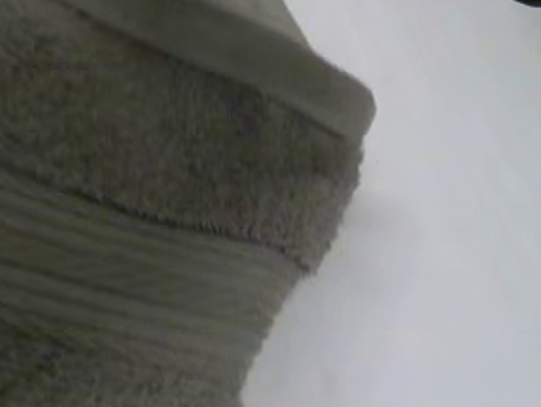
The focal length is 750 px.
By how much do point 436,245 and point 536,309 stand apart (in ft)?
0.208

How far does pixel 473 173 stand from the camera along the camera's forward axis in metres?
0.323

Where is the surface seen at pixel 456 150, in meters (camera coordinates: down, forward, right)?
(-0.023, 0.321, 0.079)

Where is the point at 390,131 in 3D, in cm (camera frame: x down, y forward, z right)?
(-2.7, 28.6, 4.5)

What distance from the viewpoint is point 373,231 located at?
245 mm

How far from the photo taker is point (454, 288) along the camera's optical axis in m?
0.265

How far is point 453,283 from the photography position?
0.873 ft

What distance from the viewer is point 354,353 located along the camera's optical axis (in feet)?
0.694

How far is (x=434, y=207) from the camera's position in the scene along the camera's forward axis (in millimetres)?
283

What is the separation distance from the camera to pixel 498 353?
0.873 ft

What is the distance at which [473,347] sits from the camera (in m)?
0.257

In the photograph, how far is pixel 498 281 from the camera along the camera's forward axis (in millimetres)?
292

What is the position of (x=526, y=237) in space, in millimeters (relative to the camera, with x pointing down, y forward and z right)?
(15, 331, 111)
